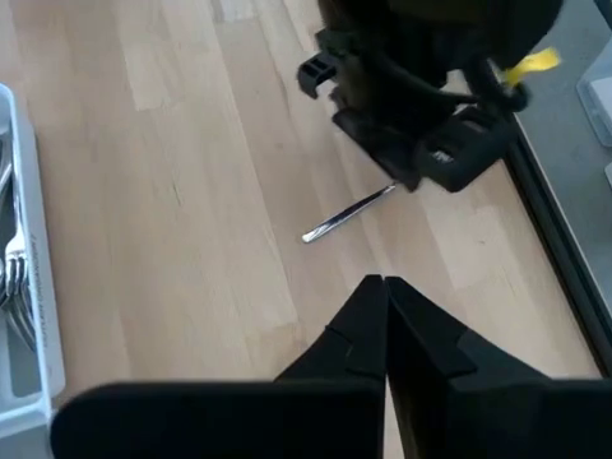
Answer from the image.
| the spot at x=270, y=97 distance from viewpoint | 42.2 cm |
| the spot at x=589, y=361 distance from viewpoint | 35.1 cm |
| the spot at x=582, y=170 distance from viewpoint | 135.4 cm |
